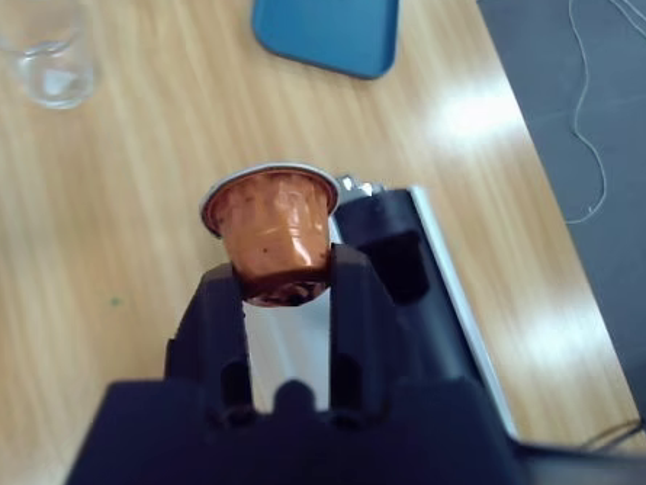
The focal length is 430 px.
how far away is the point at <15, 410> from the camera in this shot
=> ~32.5 cm
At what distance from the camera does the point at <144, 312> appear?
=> ~37.8 cm
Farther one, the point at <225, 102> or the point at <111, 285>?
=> the point at <225, 102>
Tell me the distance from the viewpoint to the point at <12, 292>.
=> ~34.8 cm
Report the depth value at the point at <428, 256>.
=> ~23.4 cm
